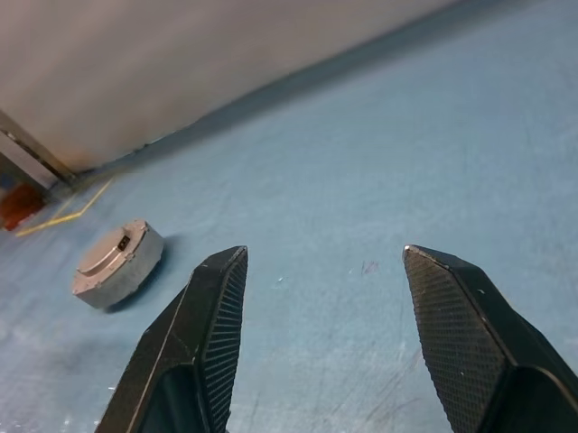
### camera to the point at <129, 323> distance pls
Its depth is about 0.306 metres.

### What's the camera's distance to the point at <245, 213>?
Estimated at 0.334 metres.

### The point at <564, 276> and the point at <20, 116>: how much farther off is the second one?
Around 0.632 metres deeper.

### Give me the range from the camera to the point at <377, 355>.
Approximately 0.173 metres.

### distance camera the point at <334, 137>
The point at <334, 137> sits about 0.350 metres away.

